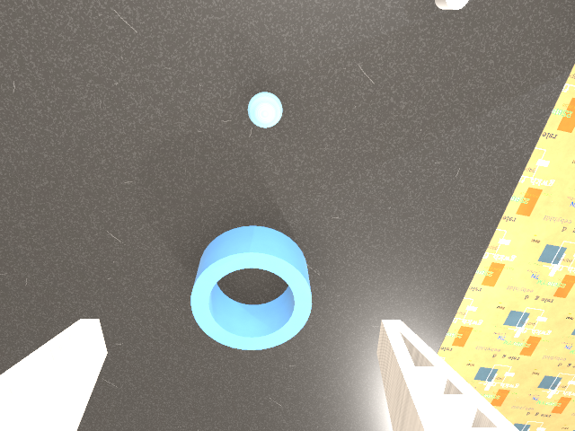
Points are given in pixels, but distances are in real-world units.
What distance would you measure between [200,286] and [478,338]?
1.519 metres

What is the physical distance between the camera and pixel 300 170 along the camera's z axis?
0.378 metres

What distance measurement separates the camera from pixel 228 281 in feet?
1.399

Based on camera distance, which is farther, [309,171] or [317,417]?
[317,417]

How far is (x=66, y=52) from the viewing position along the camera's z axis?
0.328 meters

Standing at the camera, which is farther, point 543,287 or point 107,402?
point 543,287

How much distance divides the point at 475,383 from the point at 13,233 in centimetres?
177.7

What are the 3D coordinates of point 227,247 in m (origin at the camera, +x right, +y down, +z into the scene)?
(-0.052, 0.028, 0.372)

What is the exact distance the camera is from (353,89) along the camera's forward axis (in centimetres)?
34.9

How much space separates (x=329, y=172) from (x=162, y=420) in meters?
0.361

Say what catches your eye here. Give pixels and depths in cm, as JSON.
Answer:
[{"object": "ball", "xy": [265, 109], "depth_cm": 32.7}]

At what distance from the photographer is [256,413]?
51.1 cm

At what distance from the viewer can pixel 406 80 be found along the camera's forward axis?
0.348 metres

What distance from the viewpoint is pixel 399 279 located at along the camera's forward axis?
43.4 cm

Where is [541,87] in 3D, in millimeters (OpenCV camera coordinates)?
(210, -106, 355)

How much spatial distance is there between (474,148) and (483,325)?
1402mm

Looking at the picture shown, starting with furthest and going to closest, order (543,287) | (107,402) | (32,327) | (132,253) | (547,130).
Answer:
(543,287) > (547,130) > (107,402) > (32,327) > (132,253)

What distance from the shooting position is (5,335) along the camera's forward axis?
44.4 cm
